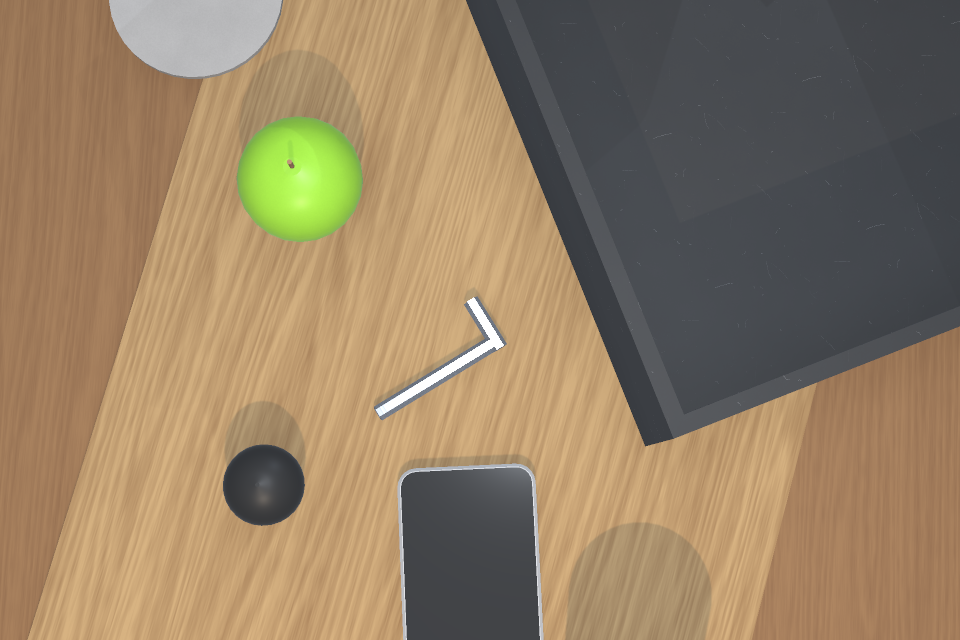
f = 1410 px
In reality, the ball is 4.2cm wide.
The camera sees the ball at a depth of 72.5cm.
